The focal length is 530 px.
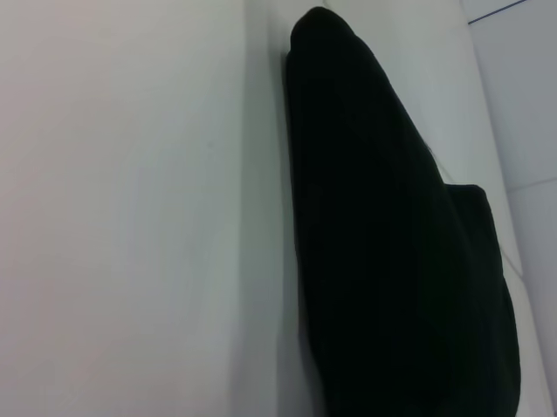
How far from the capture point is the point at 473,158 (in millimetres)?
752

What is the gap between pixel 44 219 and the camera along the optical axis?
0.14 metres

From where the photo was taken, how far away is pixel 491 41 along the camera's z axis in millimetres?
1096

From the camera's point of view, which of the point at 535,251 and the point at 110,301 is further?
the point at 535,251

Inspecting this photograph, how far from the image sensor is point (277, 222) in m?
0.23

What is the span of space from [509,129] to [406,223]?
0.89 meters

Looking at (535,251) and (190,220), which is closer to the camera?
(190,220)

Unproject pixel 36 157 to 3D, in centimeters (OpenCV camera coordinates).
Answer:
(-6.3, -1.3, 13.8)

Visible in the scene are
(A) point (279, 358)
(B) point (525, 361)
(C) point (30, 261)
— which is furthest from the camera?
(B) point (525, 361)

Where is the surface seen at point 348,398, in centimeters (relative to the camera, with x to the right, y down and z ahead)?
(2.8, 7.6, 21.4)

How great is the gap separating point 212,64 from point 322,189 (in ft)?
0.24

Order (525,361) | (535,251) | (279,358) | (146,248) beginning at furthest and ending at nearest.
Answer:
(535,251), (525,361), (279,358), (146,248)

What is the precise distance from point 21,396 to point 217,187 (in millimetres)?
104

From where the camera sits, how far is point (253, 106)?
0.801 feet

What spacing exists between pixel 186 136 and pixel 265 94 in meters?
0.07

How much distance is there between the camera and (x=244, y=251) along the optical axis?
207 millimetres

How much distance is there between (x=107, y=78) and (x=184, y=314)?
78mm

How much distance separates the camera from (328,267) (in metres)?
0.23

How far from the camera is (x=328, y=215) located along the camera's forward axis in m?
0.24

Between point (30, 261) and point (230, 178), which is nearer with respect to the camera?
point (30, 261)

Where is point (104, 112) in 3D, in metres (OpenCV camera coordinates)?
(-0.053, -0.029, 0.163)

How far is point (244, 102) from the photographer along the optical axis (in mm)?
237

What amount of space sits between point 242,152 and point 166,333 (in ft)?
0.30
